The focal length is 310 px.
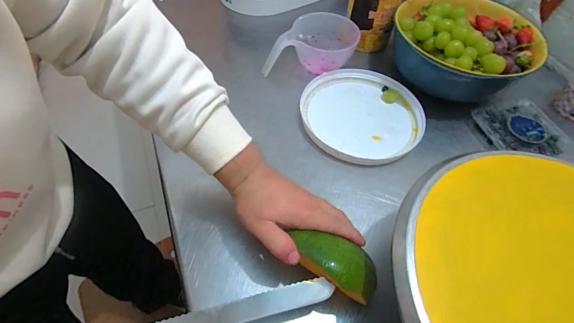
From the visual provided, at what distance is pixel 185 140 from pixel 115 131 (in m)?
1.223

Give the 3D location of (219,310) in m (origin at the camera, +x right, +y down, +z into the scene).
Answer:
(-0.066, 0.147, 0.308)

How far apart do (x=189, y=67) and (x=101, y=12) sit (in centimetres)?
8.4

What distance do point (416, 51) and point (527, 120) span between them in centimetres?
21.2

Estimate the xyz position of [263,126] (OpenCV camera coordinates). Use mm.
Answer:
(-39, -58, 518)

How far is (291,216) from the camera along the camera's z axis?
33.3 cm

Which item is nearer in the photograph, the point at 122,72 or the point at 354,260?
the point at 122,72

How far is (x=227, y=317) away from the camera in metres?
0.305

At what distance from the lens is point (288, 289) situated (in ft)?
1.055

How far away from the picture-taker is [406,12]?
1.974 feet

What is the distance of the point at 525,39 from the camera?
21.08 inches

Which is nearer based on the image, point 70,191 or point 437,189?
point 437,189

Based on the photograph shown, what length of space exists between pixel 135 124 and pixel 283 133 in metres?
1.112

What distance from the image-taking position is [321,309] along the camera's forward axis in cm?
35.9

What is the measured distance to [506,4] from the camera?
23.35 inches

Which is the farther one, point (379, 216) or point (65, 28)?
point (379, 216)

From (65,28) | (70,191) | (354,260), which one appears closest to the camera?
(65,28)

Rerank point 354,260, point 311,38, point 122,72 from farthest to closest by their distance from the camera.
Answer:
point 311,38
point 354,260
point 122,72

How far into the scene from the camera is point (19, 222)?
10.62 inches

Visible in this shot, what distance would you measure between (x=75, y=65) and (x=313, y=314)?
354 millimetres

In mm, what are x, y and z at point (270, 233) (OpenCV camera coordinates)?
(-17, 74, 321)

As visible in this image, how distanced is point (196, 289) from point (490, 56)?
0.552 meters

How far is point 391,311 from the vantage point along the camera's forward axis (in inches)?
14.15
